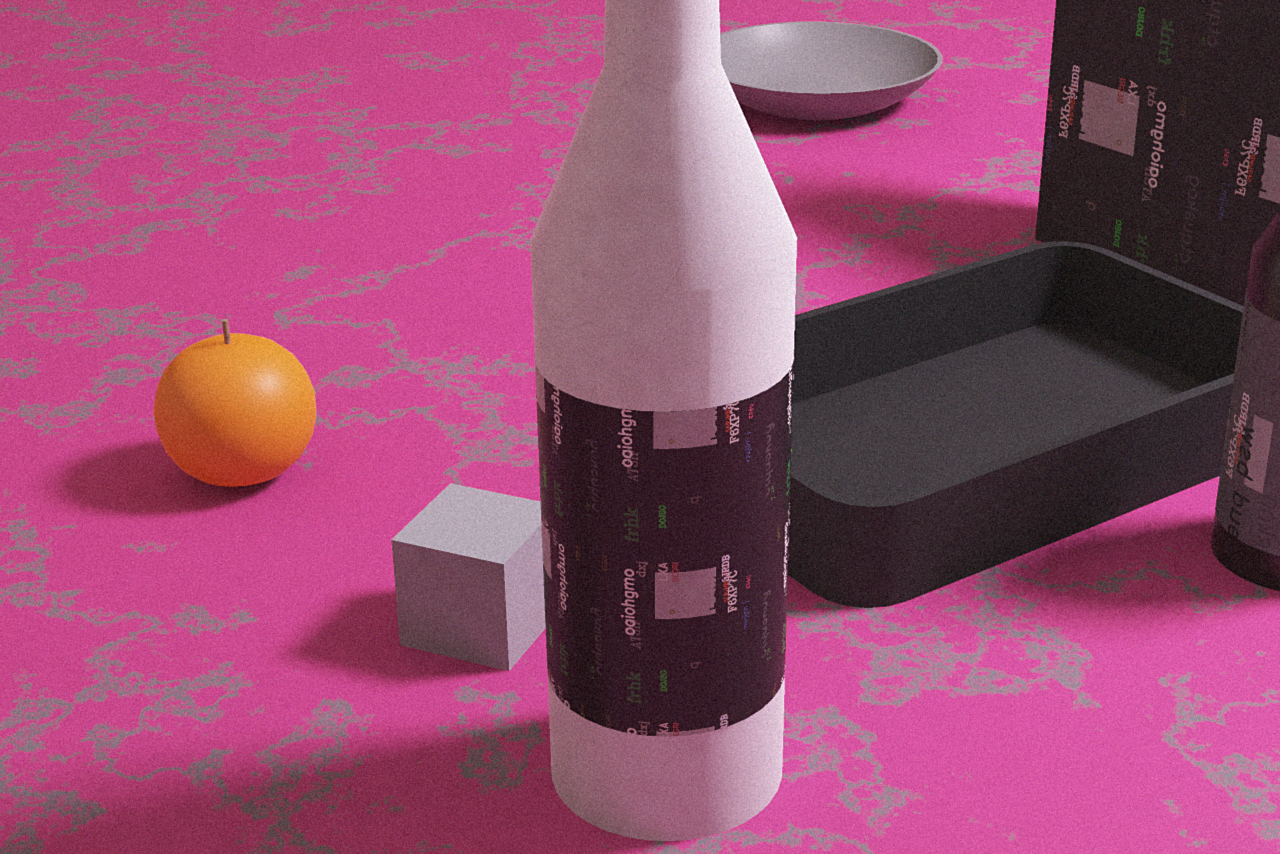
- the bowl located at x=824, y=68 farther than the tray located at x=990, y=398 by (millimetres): 435
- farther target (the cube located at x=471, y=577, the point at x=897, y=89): point at x=897, y=89
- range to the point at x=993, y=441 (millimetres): 833
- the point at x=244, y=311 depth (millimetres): 973
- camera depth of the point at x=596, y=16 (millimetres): 1454
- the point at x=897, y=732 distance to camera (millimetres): 654
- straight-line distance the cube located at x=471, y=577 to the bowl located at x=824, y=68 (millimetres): 717
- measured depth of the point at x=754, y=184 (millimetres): 530
